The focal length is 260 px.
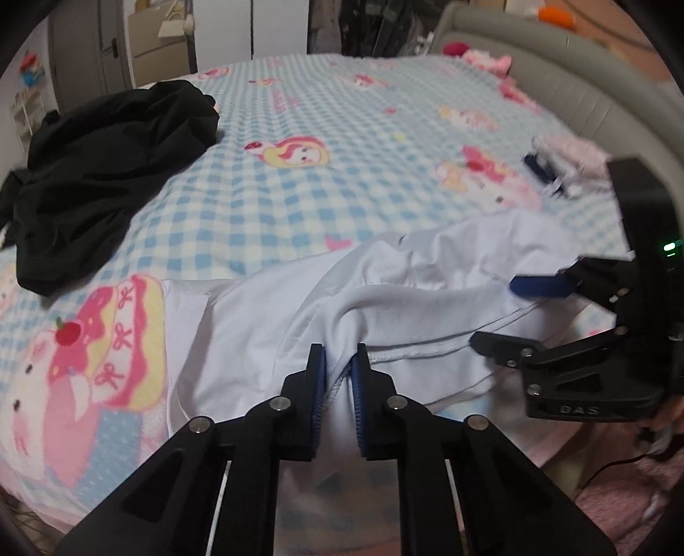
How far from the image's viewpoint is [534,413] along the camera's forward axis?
91 mm

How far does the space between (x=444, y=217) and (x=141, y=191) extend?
35.7 centimetres

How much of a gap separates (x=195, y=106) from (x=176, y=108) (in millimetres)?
32

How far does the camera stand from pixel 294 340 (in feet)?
0.414

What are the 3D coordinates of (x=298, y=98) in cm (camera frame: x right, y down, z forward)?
(-10.0, -42.5, 51.2)

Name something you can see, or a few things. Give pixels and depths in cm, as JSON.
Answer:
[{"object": "bed", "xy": [363, 141], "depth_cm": 37.0}]

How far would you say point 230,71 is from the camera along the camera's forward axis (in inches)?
29.79

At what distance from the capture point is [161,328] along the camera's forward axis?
152 mm

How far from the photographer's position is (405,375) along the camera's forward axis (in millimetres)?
134

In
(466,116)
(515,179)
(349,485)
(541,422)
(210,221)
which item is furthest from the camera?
(466,116)

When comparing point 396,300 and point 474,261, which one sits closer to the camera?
point 396,300

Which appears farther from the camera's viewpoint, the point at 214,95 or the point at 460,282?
the point at 214,95

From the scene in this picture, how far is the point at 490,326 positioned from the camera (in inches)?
6.63

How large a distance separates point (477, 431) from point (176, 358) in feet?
0.460

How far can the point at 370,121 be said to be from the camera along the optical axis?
0.424 m

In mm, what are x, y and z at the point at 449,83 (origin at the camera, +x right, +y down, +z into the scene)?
(356, -639, 640)

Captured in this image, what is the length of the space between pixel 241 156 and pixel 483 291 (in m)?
0.330

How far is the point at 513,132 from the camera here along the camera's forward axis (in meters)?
0.486
